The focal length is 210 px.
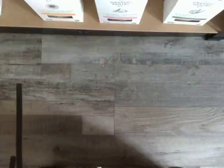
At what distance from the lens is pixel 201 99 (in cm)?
71.0

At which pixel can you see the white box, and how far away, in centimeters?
(191, 9), 52.1 centimeters

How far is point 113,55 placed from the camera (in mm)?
714

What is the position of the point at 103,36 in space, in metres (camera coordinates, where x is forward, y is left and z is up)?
(0.717, 0.038, 0.174)

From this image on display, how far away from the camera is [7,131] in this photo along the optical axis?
0.705 meters

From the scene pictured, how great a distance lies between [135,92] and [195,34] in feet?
0.875

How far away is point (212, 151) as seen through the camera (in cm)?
70.5

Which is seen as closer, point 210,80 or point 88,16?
point 88,16

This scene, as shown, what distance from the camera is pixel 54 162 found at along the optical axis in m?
0.703

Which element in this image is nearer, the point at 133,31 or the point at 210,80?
the point at 133,31

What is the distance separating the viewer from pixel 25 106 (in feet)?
2.321

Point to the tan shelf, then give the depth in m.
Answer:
(87, 21), 0.645 m

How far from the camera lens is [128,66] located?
2.339 ft

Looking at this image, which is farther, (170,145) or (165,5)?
(170,145)

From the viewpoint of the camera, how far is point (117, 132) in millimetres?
705

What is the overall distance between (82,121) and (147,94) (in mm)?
236

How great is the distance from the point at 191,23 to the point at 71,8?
350 millimetres

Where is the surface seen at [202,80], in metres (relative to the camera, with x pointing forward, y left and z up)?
(0.712, -0.295, 0.024)

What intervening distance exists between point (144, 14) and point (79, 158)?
19.93 inches
